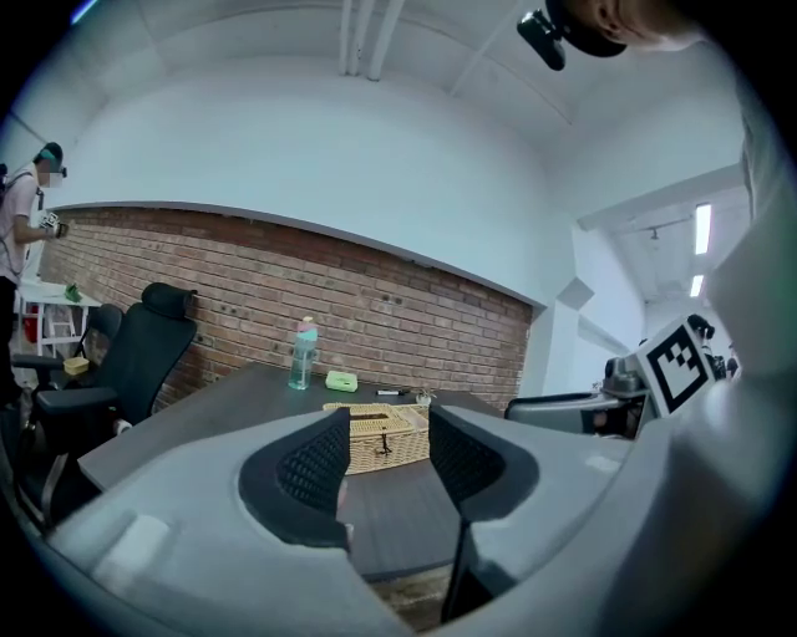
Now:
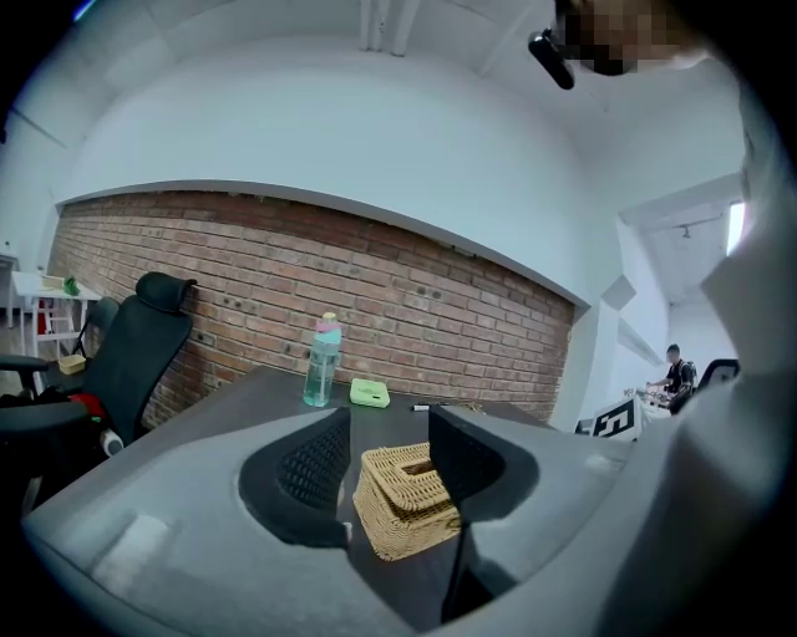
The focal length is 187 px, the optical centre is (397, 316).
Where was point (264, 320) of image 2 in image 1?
[256, 323]
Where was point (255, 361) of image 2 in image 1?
[249, 358]
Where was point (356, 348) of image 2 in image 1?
[332, 346]
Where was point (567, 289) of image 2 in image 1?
[519, 292]
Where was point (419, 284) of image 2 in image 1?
[383, 292]
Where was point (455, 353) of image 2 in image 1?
[415, 349]
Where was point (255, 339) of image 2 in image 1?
[248, 339]
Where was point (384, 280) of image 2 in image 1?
[354, 290]
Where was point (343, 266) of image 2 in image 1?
[320, 279]
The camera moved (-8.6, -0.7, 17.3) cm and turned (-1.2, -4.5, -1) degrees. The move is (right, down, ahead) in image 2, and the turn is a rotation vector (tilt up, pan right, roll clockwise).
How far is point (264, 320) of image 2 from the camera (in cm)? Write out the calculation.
Match in image 1: (256, 323)
Lens distortion: too large to triangulate
Depth ≈ 66.0 cm
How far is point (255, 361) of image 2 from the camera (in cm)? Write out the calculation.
Match in image 1: (249, 358)
Lens distortion: too large to triangulate
Depth ≈ 64.9 cm
